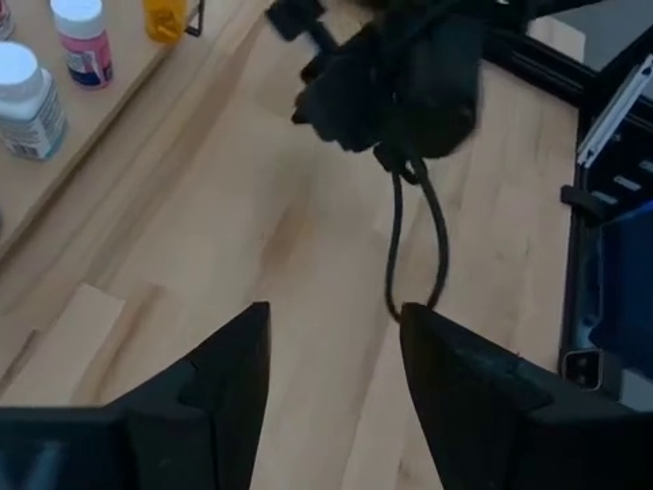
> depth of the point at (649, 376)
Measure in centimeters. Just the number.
98.9
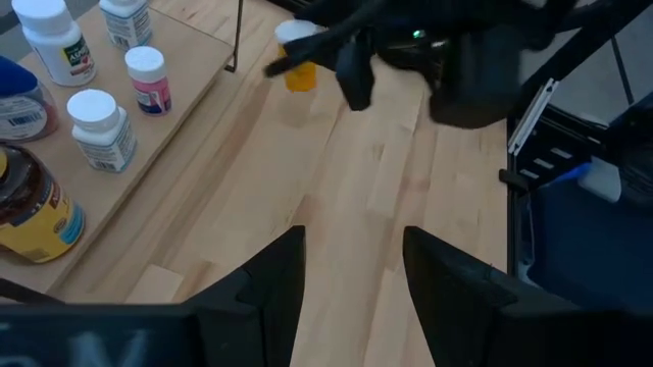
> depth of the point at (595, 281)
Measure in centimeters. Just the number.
93.1
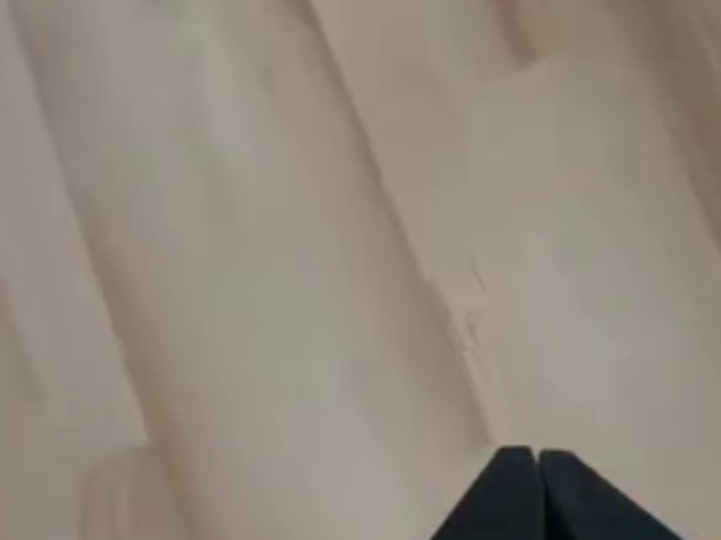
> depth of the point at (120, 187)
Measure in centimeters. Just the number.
41.8
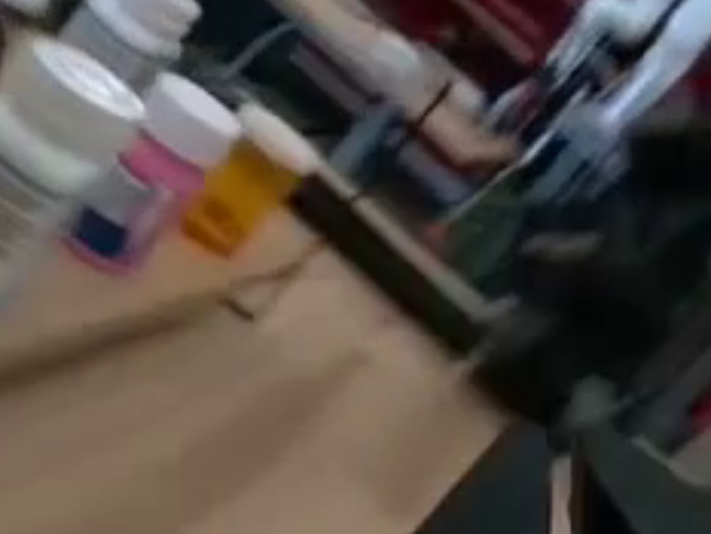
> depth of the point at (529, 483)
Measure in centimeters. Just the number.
8.7
